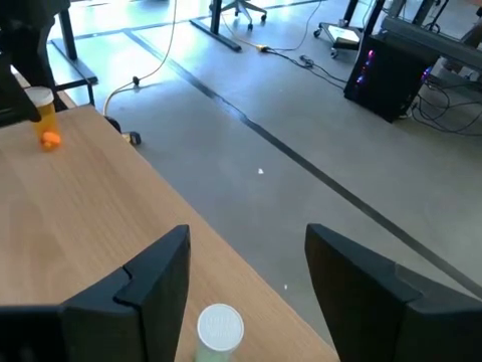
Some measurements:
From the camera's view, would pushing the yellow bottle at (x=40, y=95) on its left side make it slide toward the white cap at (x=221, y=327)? yes
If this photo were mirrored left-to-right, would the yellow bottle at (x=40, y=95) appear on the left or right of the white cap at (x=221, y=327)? right
